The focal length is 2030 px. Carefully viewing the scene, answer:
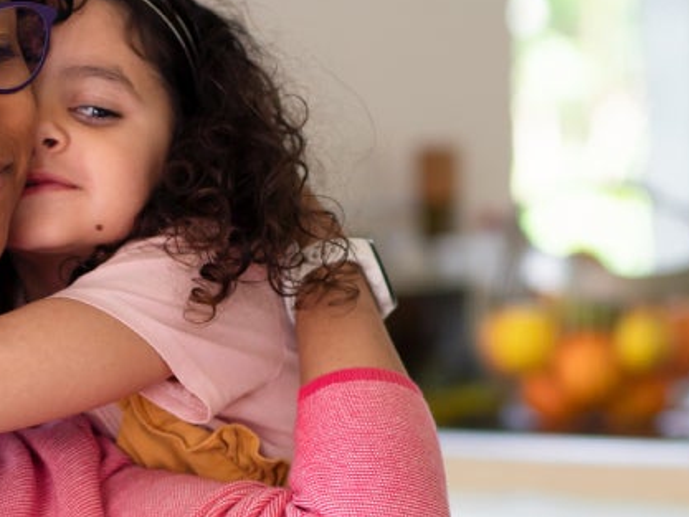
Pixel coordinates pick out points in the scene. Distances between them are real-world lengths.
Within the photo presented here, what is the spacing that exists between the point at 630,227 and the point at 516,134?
1.05 ft

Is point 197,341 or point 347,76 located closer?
point 197,341

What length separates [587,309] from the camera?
2.80 m

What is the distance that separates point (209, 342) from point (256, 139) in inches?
5.9

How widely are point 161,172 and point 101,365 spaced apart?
0.60 ft

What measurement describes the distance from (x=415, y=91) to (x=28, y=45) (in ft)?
6.02

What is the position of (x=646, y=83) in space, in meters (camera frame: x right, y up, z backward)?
(0.62, 0.36, -4.24)

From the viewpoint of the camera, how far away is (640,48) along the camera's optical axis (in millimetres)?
4234

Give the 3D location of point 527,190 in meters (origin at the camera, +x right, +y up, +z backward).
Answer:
(0.34, 0.13, -3.85)

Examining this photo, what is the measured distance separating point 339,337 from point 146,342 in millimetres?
128

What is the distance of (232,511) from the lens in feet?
4.17

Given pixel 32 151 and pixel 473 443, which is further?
pixel 473 443

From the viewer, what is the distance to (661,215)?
304cm

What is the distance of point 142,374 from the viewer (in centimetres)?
126

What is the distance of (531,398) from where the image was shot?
2824 millimetres

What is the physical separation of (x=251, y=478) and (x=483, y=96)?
190 cm

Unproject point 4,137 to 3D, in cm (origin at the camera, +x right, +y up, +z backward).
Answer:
(-20, 7, -120)

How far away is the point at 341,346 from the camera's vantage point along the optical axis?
4.24 ft

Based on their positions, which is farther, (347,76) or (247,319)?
(347,76)

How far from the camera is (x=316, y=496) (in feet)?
3.98

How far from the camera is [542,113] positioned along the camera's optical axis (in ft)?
13.2
